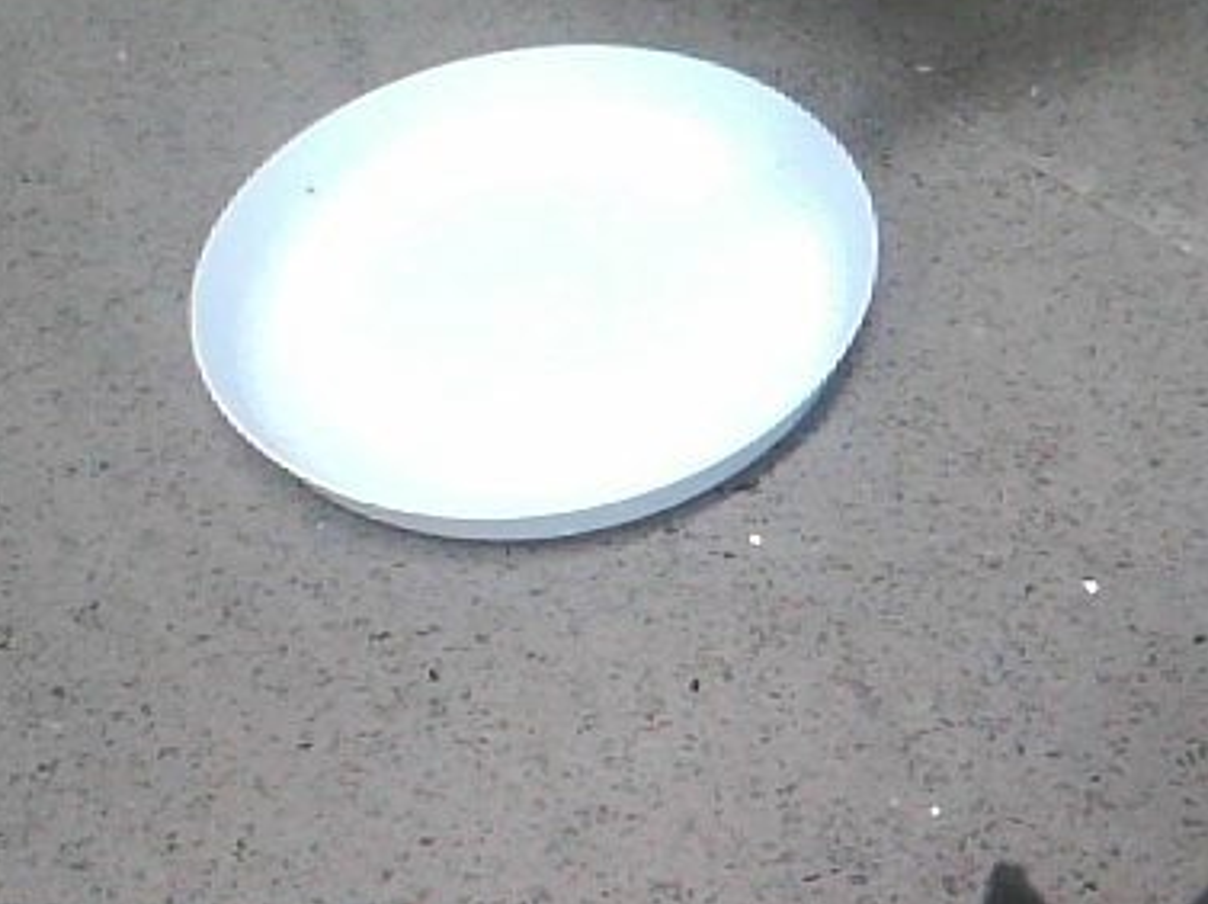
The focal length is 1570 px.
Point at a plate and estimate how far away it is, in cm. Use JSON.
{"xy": [530, 293], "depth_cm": 43.5}
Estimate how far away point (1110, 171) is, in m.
0.452
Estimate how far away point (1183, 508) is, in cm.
37.9
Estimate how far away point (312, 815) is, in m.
0.348
